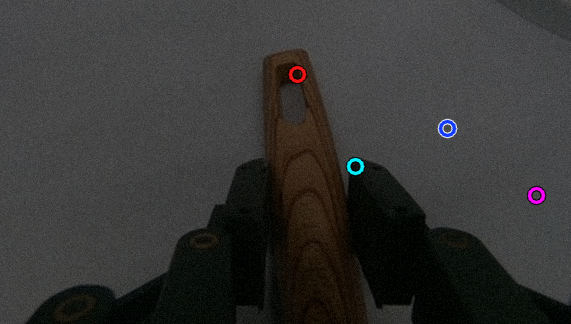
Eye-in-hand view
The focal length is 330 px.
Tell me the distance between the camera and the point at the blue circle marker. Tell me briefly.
About 116mm from the camera.
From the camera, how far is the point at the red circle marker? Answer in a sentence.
The point at the red circle marker sits about 102mm away.
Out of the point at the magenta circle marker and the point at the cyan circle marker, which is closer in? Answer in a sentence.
The point at the cyan circle marker is in front.
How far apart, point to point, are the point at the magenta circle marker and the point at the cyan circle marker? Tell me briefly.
About 70mm.
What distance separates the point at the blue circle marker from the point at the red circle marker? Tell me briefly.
56mm or so.
